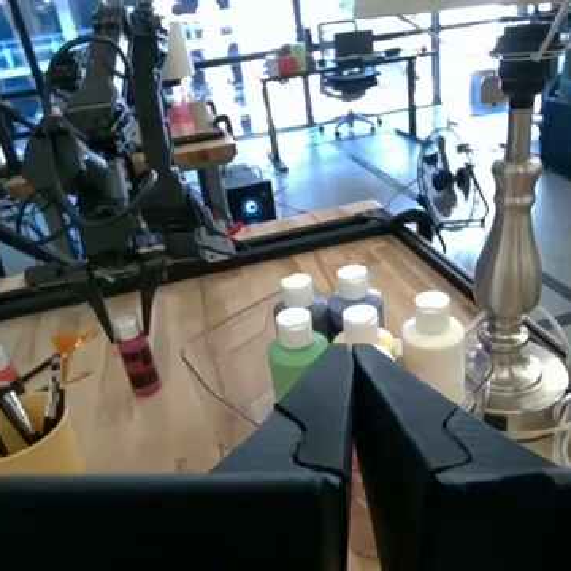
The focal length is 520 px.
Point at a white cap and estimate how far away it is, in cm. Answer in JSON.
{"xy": [294, 325], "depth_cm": 39.2}
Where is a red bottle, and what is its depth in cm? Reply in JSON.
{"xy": [132, 340], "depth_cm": 57.8}
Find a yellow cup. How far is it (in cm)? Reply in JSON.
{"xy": [51, 457], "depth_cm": 40.8}
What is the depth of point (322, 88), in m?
3.97
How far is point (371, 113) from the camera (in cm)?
465.3
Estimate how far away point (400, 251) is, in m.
0.86
